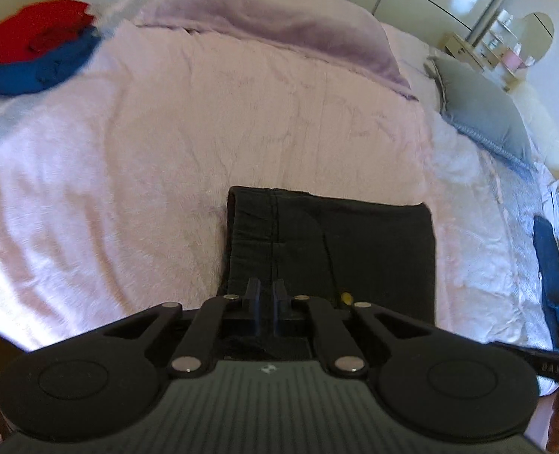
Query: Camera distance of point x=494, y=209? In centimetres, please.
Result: About 55.6 centimetres from the camera.
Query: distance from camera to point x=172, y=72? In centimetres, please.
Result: I'd say 44.3 centimetres.
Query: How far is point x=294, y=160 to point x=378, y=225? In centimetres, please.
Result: 16.5 centimetres
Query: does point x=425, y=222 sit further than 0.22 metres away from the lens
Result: yep
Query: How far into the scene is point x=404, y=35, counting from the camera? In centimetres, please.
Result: It's roughly 93.6 centimetres from the lens.
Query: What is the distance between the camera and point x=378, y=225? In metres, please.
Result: Maybe 0.368 metres.
